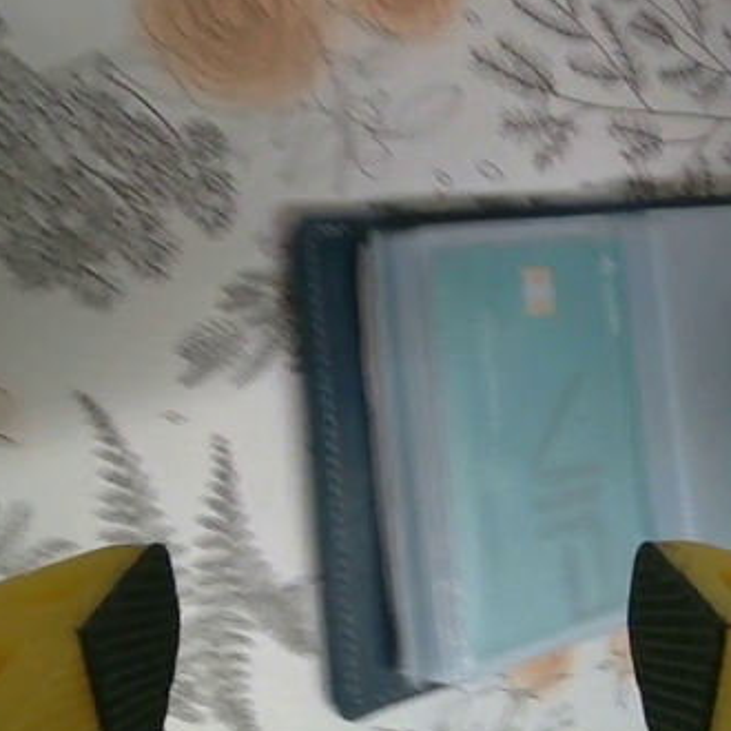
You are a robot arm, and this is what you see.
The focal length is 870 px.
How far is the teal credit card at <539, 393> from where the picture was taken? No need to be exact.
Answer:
19 cm
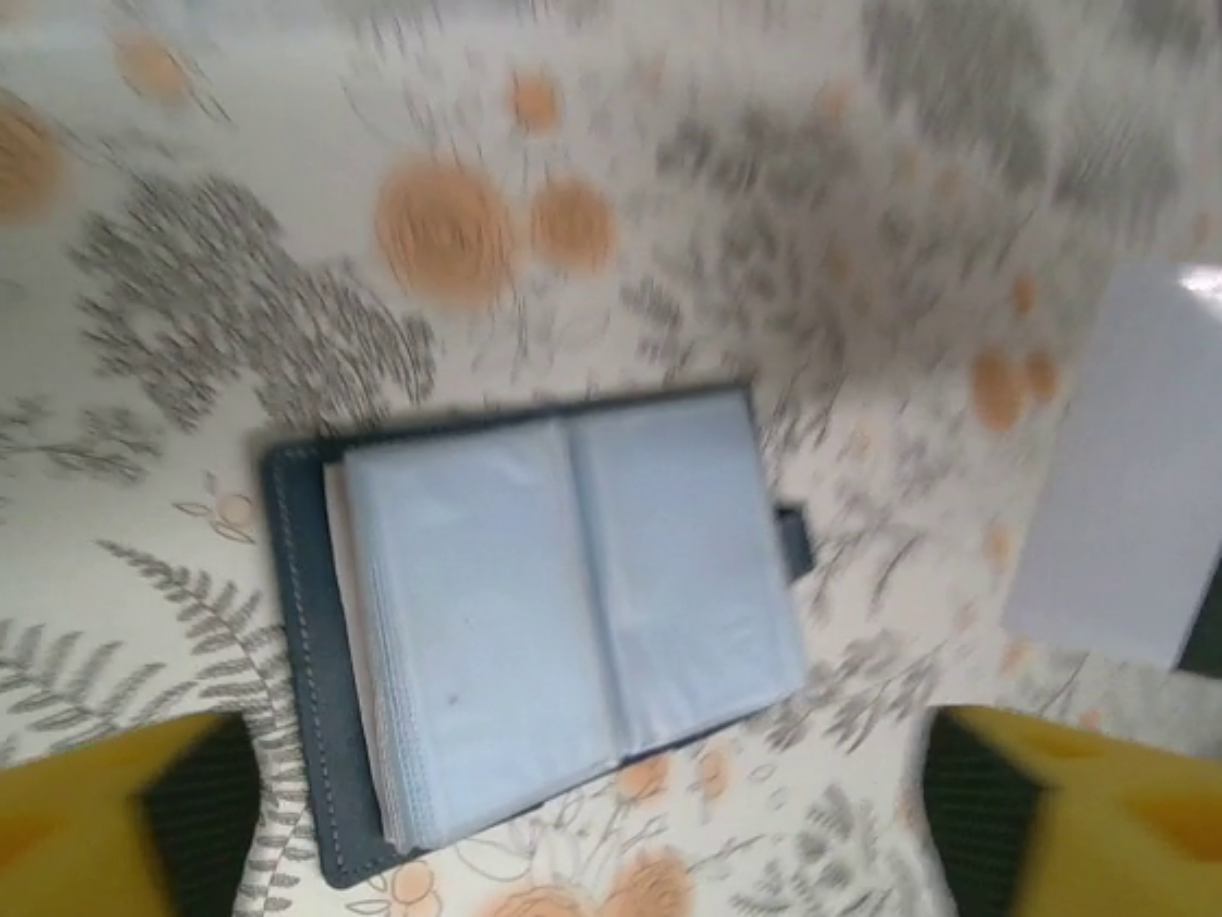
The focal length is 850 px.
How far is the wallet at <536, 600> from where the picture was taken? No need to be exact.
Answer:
22 cm
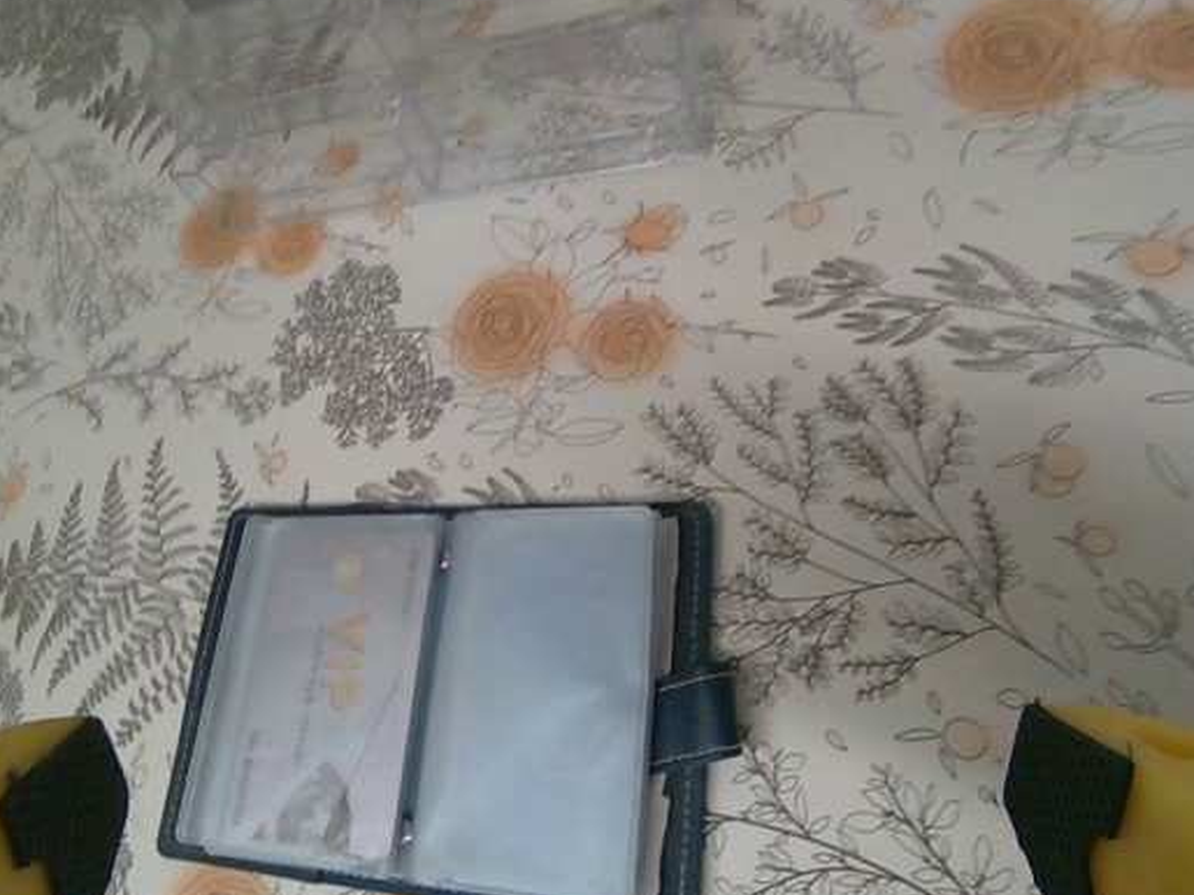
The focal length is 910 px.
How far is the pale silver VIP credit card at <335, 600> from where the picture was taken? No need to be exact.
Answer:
26 cm
